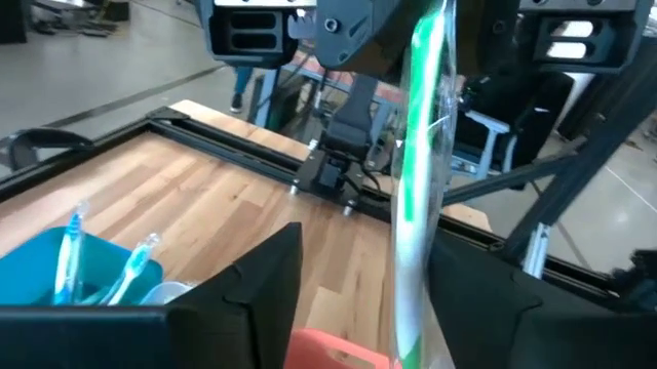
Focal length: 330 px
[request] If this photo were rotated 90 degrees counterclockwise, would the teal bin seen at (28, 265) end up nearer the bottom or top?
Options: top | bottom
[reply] bottom
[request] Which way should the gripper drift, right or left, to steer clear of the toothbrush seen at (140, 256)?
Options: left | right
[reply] right
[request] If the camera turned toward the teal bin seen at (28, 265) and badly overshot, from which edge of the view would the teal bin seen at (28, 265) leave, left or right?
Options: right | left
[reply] right
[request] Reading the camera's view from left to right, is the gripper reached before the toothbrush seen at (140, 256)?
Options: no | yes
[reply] no
